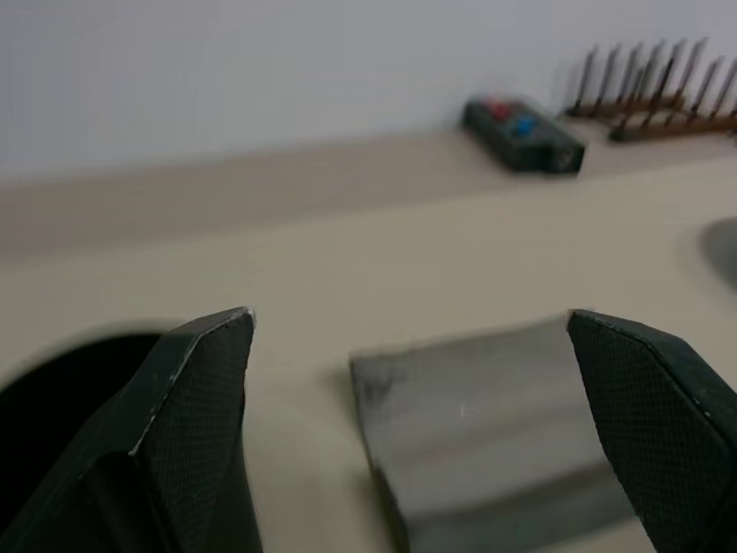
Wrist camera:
Input: Which of the spot at pixel 593,339 and the spot at pixel 681,495 is at the greater distance from the camera?
Output: The spot at pixel 593,339.
Input: Check whether the point @ 489,427 lies at a greater depth than the spot at pixel 640,350. True or false?
Output: True.
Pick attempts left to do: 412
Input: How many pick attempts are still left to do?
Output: There are 412 pick attempts left to do.
Input: The spot at pixel 646,65 closer than 50 centimetres to the lens? True or false?
Output: False.
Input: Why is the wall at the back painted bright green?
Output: The wall at the back isn't bright green; it's a pale greyish white.
Input: depth from camera for the spot at pixel 638,326
(in centimeters) Write numbers in words.
Output: Nine centimetres.
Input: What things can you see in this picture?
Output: I can see a folded grey item, a dark box with red and blue parts on top, a brown rack with upright prongs, a dark round object, part of a grey object at the right edge, and two black gripper fingers on a pale surface.
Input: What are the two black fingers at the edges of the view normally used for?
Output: Gripping and picking up objects
